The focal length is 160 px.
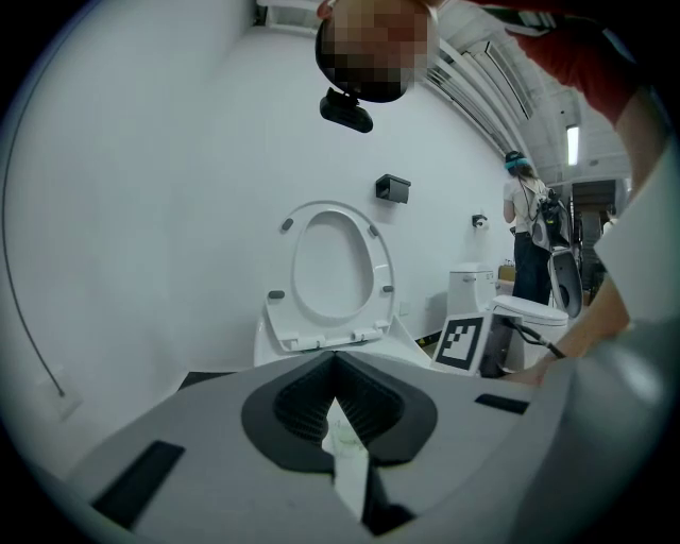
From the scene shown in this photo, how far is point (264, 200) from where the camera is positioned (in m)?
0.631

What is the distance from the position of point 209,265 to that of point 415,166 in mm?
1317

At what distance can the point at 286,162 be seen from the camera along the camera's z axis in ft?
2.116

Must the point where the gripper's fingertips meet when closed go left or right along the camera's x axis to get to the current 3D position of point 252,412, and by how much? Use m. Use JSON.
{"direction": "left", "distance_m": 0.040}

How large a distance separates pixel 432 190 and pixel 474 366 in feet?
4.077

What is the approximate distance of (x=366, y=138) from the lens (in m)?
0.771

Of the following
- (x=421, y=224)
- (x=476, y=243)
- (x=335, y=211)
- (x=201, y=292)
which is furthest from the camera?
(x=476, y=243)

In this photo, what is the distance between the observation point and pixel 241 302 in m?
0.635

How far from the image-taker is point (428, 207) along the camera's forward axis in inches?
38.28

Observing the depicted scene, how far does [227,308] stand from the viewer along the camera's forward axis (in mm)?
615

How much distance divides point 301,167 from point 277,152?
0.136 metres

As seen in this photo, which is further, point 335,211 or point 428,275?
point 428,275

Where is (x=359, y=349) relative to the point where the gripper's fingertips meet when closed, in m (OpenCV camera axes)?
(0.049, 0.155, 0.304)

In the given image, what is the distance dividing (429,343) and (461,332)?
3.882ft

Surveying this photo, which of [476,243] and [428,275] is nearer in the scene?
[428,275]

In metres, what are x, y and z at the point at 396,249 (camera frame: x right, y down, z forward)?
(0.336, -0.139, 0.895)

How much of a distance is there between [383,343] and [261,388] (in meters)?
0.442

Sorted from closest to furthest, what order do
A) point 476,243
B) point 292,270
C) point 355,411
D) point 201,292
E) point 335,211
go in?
point 355,411 < point 292,270 < point 335,211 < point 201,292 < point 476,243

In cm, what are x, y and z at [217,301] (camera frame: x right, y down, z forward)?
(-52.7, 12.3, 59.5)

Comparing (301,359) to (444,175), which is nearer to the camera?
(301,359)

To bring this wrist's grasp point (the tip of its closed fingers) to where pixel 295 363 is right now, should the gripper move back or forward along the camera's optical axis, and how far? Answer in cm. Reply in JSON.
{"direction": "back", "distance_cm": 2.2}

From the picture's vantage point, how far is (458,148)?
110.1 cm

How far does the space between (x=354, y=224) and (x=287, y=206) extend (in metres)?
0.374

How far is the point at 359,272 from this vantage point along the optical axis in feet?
1.559

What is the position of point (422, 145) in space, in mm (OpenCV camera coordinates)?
(620, -954, 927)

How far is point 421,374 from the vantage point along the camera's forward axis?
0.071 meters

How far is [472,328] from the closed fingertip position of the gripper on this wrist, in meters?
0.117
